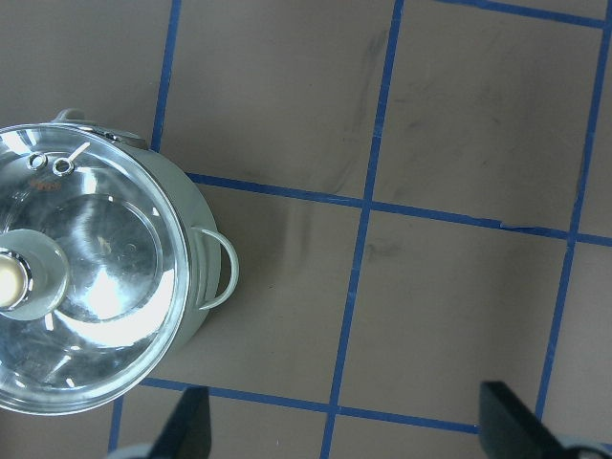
Question: What left-right and up-down translation of the end effector aligns it with the pot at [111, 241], leaving depth alone? A rough figure will do.
Answer: About 21 cm left and 2 cm up.

Question: Tell me how much farther the gripper must advance to line up with the pot. A rough figure will do.
Answer: The pot: 28 cm.

